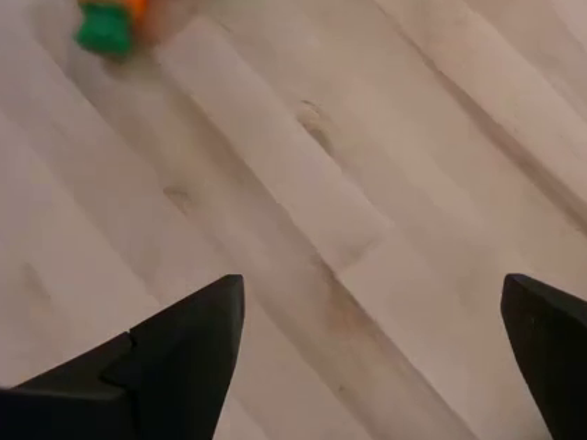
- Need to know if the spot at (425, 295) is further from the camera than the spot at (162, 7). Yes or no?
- no
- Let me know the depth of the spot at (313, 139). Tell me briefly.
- Roughly 285 mm from the viewpoint.
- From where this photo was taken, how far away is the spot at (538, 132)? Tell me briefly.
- I'd estimate 274 mm.
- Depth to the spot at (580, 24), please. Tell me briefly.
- The spot at (580, 24) sits about 282 mm away.
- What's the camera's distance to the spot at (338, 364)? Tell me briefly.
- Roughly 265 mm.
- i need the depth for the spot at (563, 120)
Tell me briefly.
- It's 274 mm away.
